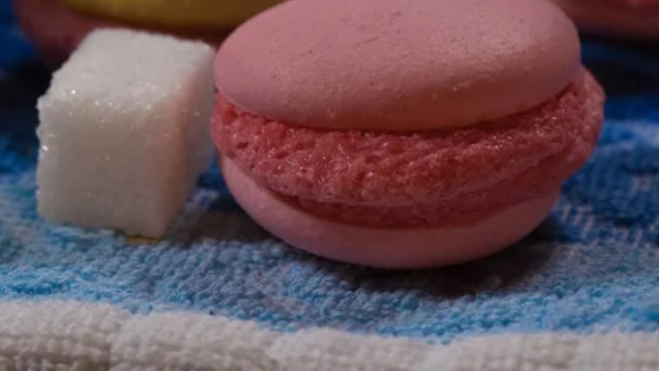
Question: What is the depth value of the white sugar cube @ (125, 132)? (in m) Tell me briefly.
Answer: The depth of the white sugar cube @ (125, 132) is 0.191 m.

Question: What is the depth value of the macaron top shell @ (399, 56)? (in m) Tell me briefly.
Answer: The depth of the macaron top shell @ (399, 56) is 0.183 m.

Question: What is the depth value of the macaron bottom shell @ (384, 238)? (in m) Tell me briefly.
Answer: The depth of the macaron bottom shell @ (384, 238) is 0.185 m.

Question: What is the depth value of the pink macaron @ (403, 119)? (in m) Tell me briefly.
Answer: The depth of the pink macaron @ (403, 119) is 0.181 m.

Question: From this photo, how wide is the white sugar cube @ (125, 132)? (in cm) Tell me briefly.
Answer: Side to side, the width of the white sugar cube @ (125, 132) is about 1.9 cm.

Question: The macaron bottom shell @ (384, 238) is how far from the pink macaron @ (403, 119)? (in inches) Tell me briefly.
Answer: The distance of the pink macaron @ (403, 119) from the macaron bottom shell @ (384, 238) is about 0.5 in.

